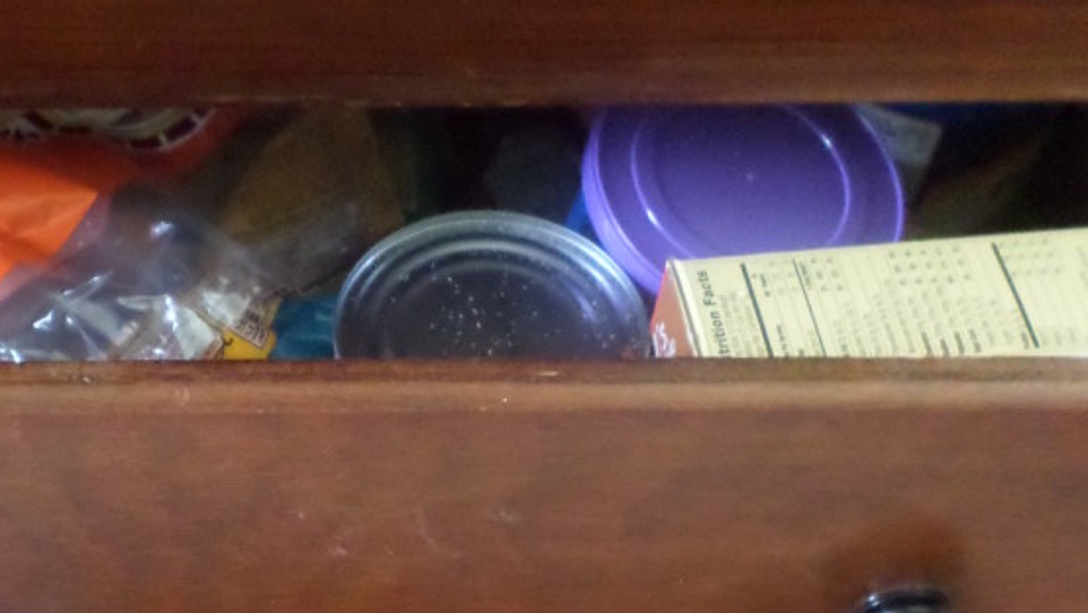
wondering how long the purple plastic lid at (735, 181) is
13.2 centimeters
